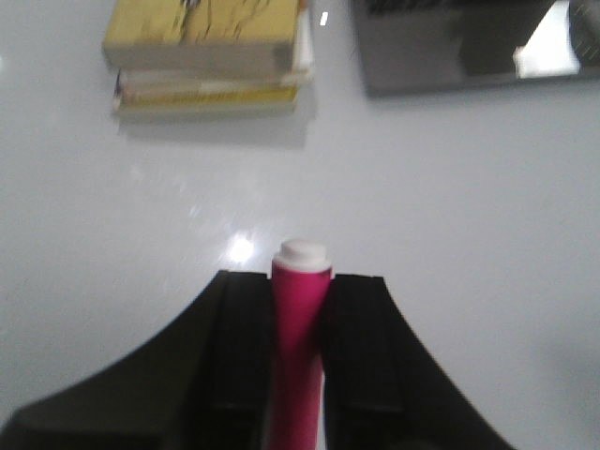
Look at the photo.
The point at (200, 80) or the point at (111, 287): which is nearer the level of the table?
The point at (111, 287).
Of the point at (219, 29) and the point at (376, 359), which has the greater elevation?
The point at (376, 359).
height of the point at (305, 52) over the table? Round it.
4 centimeters.
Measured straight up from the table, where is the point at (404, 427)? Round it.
22 centimeters.
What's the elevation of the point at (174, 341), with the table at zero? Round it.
21 centimeters.
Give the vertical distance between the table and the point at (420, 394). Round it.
22 centimeters.
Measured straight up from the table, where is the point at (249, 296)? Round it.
20 centimeters.
